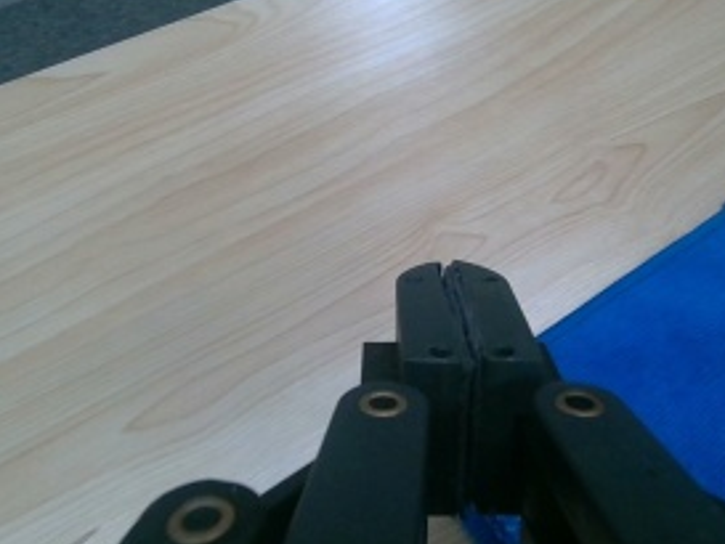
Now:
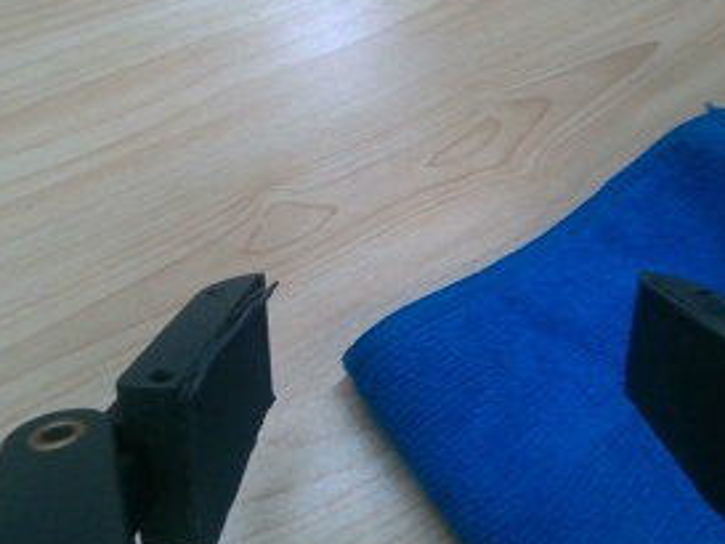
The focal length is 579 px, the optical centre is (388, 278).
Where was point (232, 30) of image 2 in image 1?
[394, 89]
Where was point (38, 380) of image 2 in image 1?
[298, 359]
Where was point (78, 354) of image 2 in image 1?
[321, 342]
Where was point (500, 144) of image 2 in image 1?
[607, 184]
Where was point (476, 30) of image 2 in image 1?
[585, 83]
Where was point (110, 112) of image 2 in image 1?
[315, 161]
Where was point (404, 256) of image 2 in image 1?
[538, 274]
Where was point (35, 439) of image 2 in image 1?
on the gripper
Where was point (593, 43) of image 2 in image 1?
[682, 92]
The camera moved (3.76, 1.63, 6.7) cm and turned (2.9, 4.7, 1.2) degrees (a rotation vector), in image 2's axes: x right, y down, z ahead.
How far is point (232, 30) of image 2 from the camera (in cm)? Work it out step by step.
Same point in image 1: (394, 89)
Lens distortion: small
With the camera's turn undone = (394, 89) rotated by (-2.9, -4.7, -1.2) degrees = (343, 121)
Shift in x = 343 - 232 = 111 px
Pixels from centre = 343 - 388 = -45 px
Depth = (focal length * move right - pixels from centre * move ahead) / shift = (579 * 3.76 - (-45) * 6.7) / 111 = (2177.04 - (-301.5)) / 111 = 2478.54 / 111 = 22.3 cm
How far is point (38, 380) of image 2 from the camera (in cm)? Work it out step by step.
Same point in image 1: (298, 359)
Lens distortion: small
With the camera's turn undone = (298, 359) rotated by (-2.9, -4.7, -1.2) degrees = (250, 393)
Shift in x = 250 - 38 = 212 px
Pixels from centre = 250 - 388 = -138 px
Depth = (focal length * move right - pixels from centre * move ahead) / shift = (579 * 3.76 - (-138) * 6.7) / 212 = (2177.04 - (-924.6)) / 212 = 3101.64 / 212 = 14.6 cm
